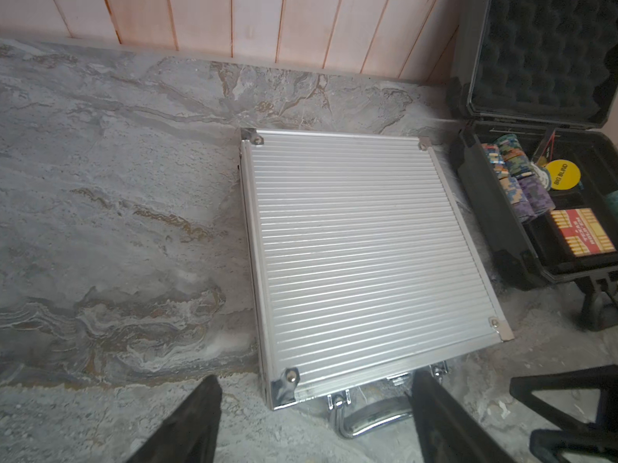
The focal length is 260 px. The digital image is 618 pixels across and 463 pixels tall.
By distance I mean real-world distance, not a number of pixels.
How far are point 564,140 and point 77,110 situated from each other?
0.650m

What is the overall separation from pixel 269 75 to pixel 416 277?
0.308 meters

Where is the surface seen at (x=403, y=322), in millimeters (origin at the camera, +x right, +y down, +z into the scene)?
(71, 63, 189)

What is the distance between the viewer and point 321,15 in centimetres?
36.2

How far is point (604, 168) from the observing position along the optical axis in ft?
1.340

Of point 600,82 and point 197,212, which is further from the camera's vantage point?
point 600,82

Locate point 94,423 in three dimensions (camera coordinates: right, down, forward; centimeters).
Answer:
(-14.4, 12.1, 17.7)

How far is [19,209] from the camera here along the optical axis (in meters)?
0.222

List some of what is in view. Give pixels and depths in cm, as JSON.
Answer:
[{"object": "yellow disc marked BIG BLIND", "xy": [562, 174], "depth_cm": 38.5}]

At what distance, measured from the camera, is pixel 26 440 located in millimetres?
167

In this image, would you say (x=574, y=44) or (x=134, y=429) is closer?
(x=134, y=429)

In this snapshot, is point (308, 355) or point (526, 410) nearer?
point (308, 355)

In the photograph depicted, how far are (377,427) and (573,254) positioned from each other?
12.83 inches

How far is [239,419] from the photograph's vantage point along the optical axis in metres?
0.195

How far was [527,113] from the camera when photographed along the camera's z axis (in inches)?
14.67

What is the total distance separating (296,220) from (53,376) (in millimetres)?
196

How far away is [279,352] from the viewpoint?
6.39 inches

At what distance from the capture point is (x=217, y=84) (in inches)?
12.84
